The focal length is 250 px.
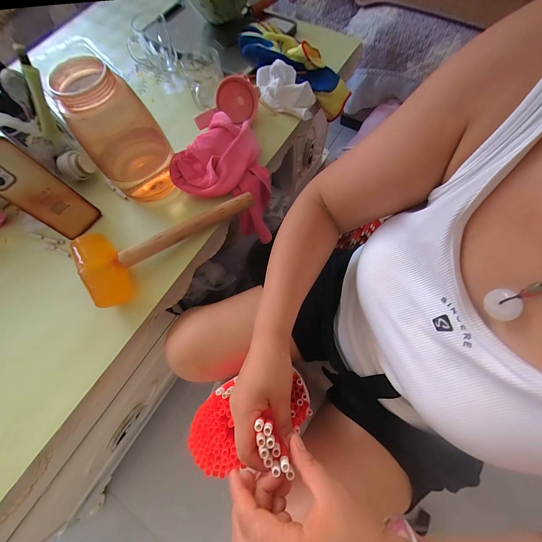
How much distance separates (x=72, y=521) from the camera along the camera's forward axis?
1.977 ft

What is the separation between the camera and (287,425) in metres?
0.261

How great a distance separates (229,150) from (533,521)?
68.8 centimetres

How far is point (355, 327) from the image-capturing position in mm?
390

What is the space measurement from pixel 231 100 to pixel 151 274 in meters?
0.404

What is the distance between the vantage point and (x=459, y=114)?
0.654 ft

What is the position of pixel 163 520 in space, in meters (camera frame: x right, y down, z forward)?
(-0.331, 0.771, 0.765)

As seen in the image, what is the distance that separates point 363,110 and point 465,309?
3.804 feet

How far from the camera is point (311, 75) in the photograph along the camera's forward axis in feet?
1.868

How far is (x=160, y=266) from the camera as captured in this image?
1.414 ft

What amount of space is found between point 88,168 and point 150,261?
10.11 inches

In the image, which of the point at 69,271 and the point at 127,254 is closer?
the point at 127,254

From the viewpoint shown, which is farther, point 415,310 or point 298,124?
point 298,124

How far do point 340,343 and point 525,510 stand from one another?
30.9 centimetres

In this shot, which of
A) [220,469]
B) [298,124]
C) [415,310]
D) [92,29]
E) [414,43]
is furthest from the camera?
[414,43]

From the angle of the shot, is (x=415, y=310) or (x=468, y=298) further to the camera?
(x=415, y=310)

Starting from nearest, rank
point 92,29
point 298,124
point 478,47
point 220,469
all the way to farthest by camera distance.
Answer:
point 478,47 → point 220,469 → point 298,124 → point 92,29

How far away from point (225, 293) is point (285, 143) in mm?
384

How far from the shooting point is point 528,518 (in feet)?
1.064

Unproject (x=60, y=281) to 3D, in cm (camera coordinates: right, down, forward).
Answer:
(-38.4, 2.0, 45.1)

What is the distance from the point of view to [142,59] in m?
0.610

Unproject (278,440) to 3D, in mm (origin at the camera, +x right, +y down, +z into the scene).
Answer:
(8, 177, 259)

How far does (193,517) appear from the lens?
79.4 cm
